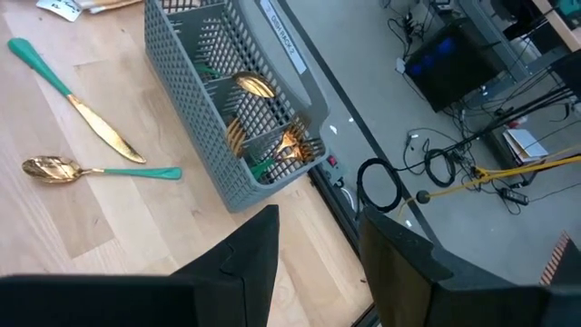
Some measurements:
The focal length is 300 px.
The camera sees pixel (371, 161) at a depth of 1.62 m.
Pixel (544, 271) and pixel (382, 142) are 1.53 m apart.
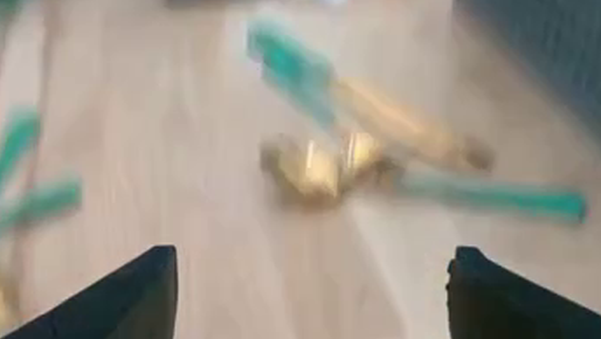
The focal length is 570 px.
The camera sees pixel (114, 261) at a depth of 0.31 m.
Pixel (379, 264) and pixel (317, 317) are 0.04 m apart.
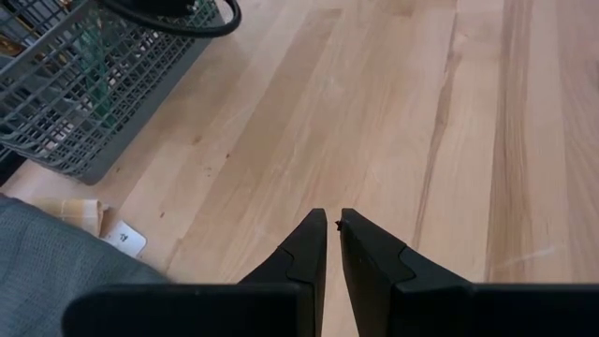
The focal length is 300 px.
The camera sees pixel (35, 115) at a depth of 0.28 m.
Pixel (48, 286) and pixel (18, 282) are 0.03 m apart.
